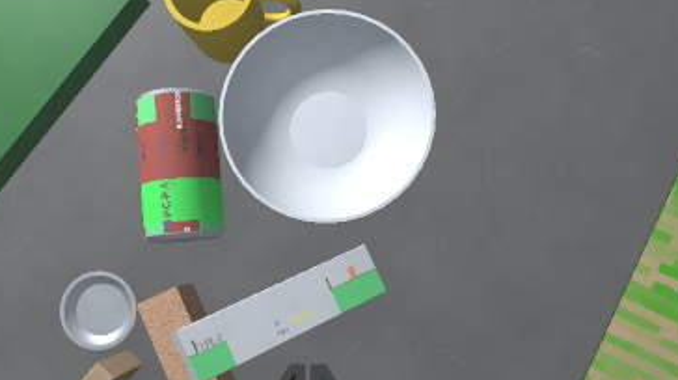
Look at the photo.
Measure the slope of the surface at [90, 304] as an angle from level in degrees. 0°
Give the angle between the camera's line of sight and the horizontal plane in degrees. 84°
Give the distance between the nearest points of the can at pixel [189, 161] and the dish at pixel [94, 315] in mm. 47 millimeters
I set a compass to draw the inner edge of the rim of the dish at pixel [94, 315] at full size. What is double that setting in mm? 61 millimeters
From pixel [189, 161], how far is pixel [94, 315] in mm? 171 millimeters
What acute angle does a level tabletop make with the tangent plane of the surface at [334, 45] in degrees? 53°
